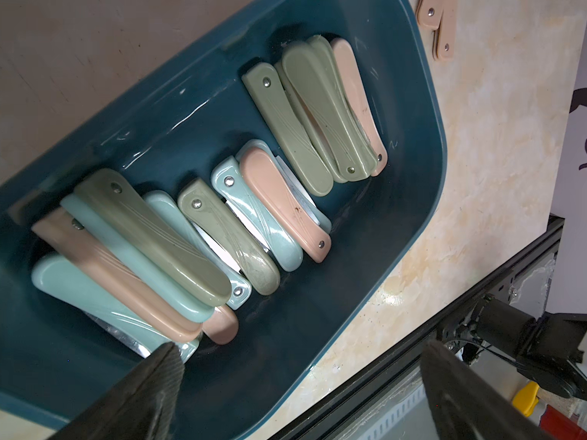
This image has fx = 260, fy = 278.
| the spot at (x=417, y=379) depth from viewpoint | 36.4 centimeters |
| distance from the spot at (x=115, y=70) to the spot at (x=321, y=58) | 11.6 centimeters |
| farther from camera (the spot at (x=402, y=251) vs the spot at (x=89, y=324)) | the spot at (x=402, y=251) |
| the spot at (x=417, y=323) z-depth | 34.5 centimeters |
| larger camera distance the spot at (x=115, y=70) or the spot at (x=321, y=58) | the spot at (x=321, y=58) |
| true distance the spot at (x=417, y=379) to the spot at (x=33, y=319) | 41.9 centimeters |
